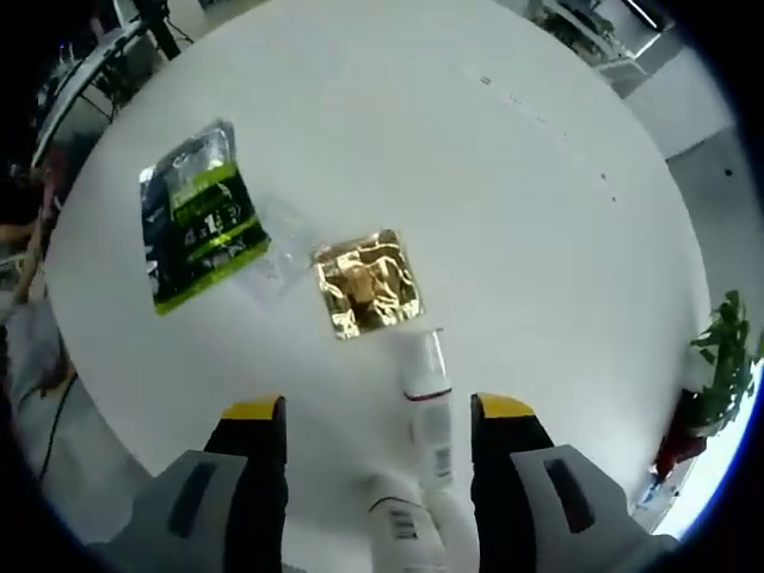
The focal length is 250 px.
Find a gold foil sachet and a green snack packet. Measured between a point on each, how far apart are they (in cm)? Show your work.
Gold foil sachet: pixel (367, 285), depth ≈ 17.1 cm
Green snack packet: pixel (203, 229), depth ≈ 16.1 cm
Gap across the image ≈ 13.6 cm
Depth gap = 17.1 - 16.1 = 1.0 cm
Distance = √(gap across the image² + depth gap²) = √(13.6² + 1.0²) = 13.6 cm
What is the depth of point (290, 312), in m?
0.165
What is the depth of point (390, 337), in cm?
17.0
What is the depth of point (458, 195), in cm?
18.5
